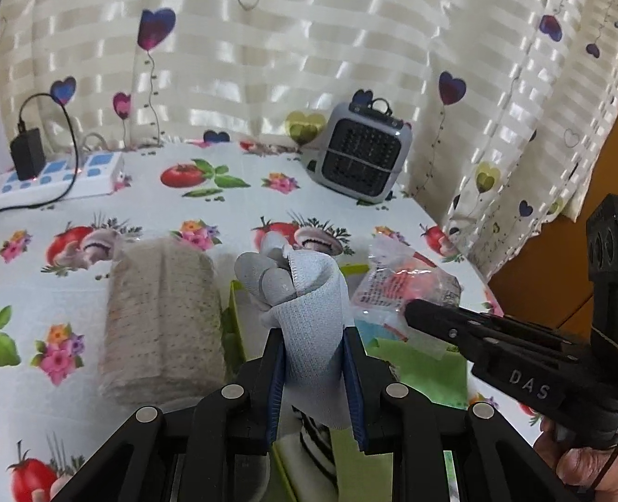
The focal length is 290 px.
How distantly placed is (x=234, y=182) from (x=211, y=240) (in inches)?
5.00

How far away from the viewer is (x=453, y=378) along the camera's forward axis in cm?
17.8

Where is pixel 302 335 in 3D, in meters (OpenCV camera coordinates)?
(-0.002, 0.030, 0.099)

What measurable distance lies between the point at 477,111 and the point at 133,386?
582 mm

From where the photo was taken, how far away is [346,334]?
0.109 m

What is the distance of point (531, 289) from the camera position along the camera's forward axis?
2.447 feet

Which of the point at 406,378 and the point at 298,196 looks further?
the point at 298,196

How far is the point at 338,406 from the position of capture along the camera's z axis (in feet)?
0.336

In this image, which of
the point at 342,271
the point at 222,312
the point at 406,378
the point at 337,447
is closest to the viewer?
the point at 337,447

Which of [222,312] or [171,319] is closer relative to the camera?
[171,319]

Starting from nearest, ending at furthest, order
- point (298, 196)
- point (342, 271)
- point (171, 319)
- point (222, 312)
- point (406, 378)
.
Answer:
point (171, 319) → point (406, 378) → point (222, 312) → point (342, 271) → point (298, 196)

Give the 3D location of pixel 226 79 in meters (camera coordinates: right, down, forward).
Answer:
(-0.122, -0.259, 0.360)

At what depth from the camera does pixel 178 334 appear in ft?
0.481

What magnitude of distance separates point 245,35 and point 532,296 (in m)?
1.054

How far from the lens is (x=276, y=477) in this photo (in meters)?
0.126

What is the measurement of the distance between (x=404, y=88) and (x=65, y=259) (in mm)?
581

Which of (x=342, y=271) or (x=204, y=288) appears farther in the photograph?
(x=342, y=271)

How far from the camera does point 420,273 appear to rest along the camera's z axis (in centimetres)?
17.6

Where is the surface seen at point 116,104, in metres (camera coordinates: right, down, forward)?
(-0.307, -0.238, 0.334)

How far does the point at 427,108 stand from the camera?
18.96 inches

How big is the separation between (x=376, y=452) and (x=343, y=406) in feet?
0.130

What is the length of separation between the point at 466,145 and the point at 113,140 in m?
0.624

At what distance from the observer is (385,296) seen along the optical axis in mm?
177
